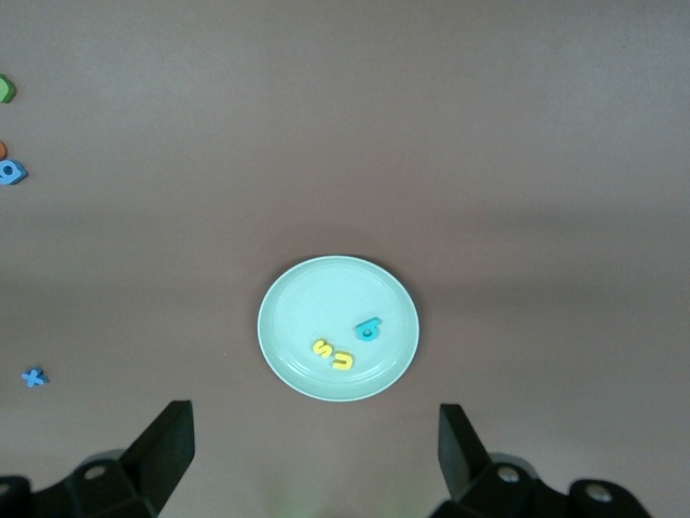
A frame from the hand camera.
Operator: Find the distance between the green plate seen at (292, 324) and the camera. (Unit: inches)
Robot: It's roughly 20.9 in from the lens.
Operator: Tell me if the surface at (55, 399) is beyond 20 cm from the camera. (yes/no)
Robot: yes
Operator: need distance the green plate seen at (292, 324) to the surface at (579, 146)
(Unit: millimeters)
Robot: roughly 394 mm
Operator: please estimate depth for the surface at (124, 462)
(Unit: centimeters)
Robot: I'd say 11.4 cm.
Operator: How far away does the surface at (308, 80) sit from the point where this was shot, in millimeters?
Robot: Roughly 449 mm from the viewpoint.
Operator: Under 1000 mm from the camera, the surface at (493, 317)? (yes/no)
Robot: yes
